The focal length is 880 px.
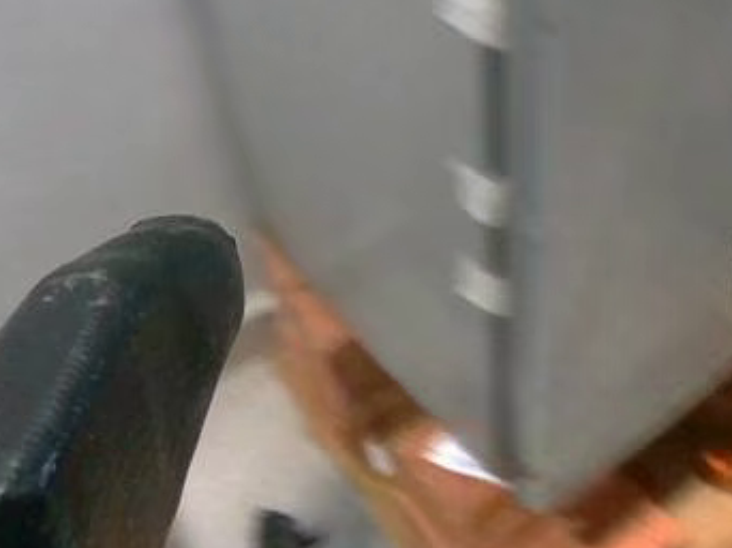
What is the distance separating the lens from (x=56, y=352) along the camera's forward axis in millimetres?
68

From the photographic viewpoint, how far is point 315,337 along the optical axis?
92.8 centimetres

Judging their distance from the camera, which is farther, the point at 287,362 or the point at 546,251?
the point at 287,362

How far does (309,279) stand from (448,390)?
0.771 feet

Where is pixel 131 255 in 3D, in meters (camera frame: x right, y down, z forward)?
(-0.021, -0.002, 0.082)

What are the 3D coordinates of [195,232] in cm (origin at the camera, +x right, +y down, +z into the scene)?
(-1.8, -0.4, 9.3)

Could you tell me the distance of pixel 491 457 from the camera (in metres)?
0.731

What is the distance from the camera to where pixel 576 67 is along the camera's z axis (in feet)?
1.452

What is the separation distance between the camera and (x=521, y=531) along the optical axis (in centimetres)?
84.9

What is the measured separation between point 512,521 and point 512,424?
0.656ft

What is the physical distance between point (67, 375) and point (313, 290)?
2.804 ft

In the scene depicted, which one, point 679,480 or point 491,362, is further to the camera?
point 679,480

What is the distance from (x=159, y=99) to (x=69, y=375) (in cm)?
85.4

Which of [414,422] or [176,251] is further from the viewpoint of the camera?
[414,422]

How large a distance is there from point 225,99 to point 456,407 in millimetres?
385

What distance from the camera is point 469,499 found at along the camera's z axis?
789 millimetres

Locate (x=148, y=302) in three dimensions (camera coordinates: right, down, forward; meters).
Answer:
(-0.018, 0.002, 0.076)

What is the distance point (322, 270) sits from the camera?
864 millimetres

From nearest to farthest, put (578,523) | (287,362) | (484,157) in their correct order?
(484,157)
(578,523)
(287,362)

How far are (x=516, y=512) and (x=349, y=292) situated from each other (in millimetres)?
256

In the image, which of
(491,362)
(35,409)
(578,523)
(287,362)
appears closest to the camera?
(35,409)

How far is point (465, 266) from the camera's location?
57.4 centimetres

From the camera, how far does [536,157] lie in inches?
18.40
